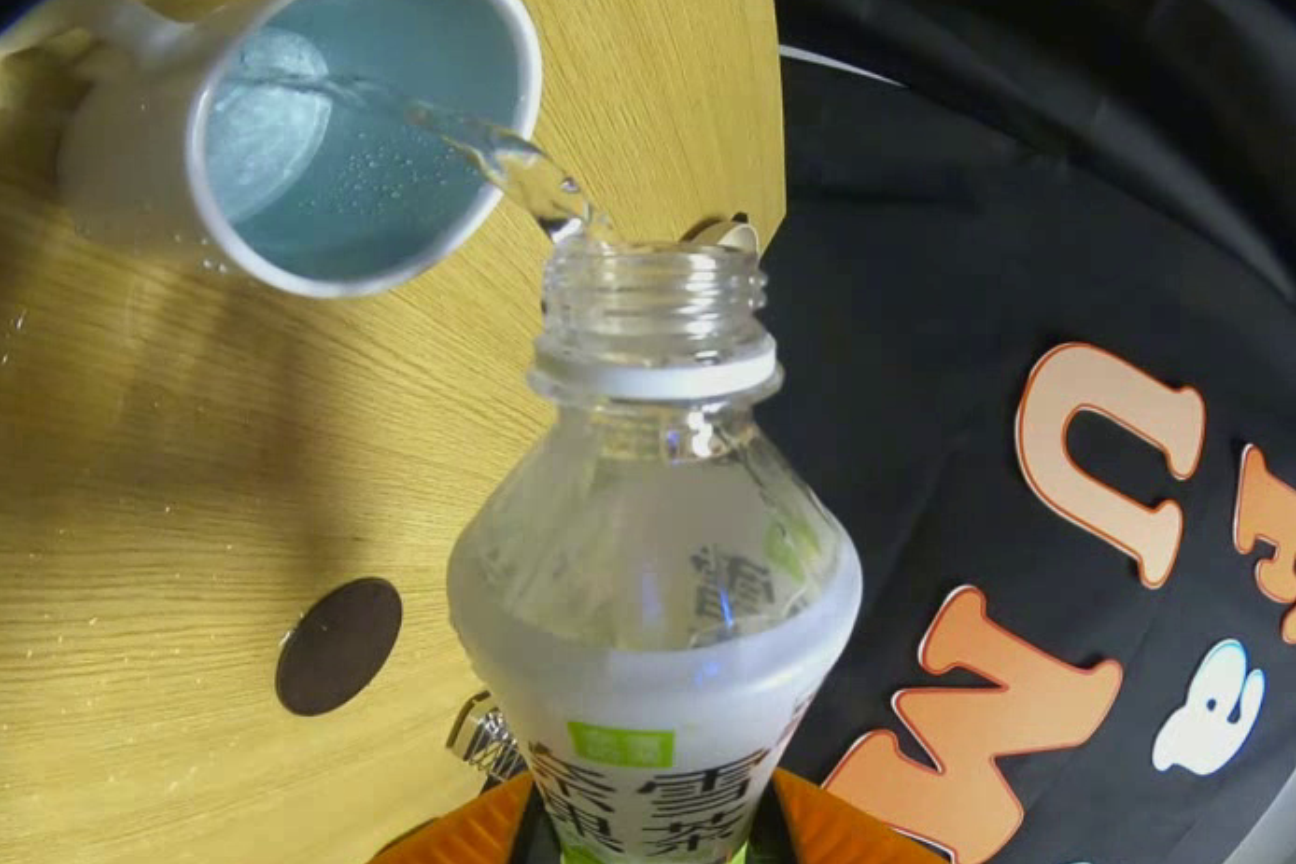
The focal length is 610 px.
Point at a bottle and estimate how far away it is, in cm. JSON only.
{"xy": [654, 560], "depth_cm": 7.3}
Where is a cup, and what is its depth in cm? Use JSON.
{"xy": [264, 183], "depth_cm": 11.4}
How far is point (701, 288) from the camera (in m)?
0.07
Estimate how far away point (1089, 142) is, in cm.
60.0
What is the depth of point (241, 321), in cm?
16.7
